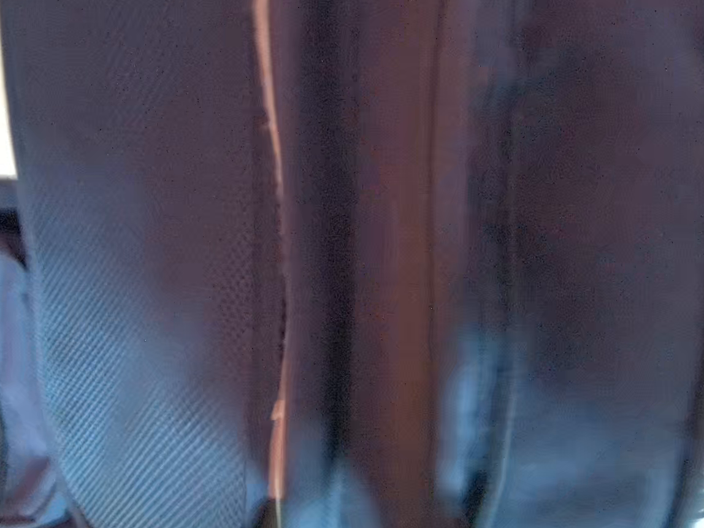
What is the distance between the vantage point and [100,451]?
0.135 m

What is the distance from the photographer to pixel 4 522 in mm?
236

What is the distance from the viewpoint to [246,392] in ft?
0.412

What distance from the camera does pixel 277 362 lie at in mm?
121

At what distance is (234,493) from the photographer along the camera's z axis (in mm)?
122

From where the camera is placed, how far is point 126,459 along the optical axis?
0.132 m
